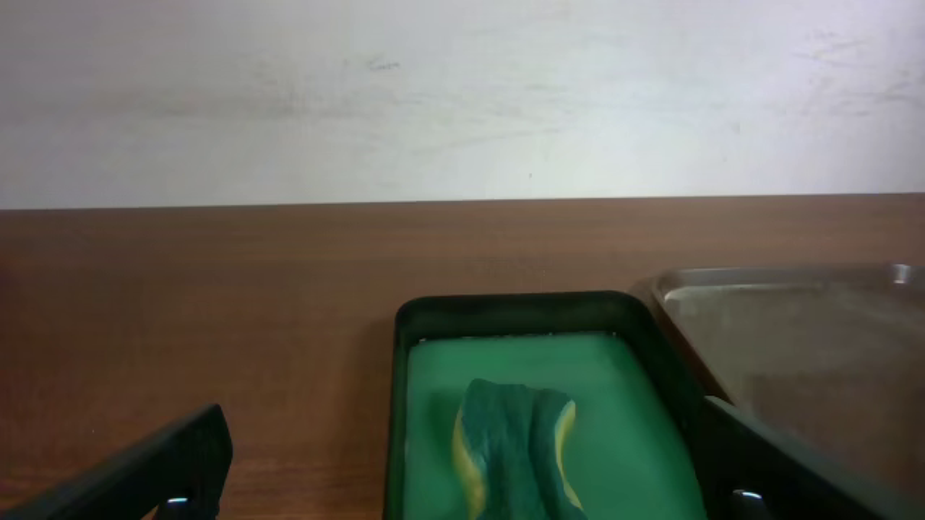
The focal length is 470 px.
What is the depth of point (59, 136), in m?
0.543
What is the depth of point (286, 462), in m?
0.280
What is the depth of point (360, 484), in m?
0.269
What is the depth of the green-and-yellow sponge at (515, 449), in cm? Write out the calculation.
Real span ≈ 6.0 cm
Edges: (453, 449), (561, 449)
Span in the image = 561 − 453 = 108 px
Depth = focal length × real span / span in the image = 470 × 6.0 / 108 = 26.1 cm
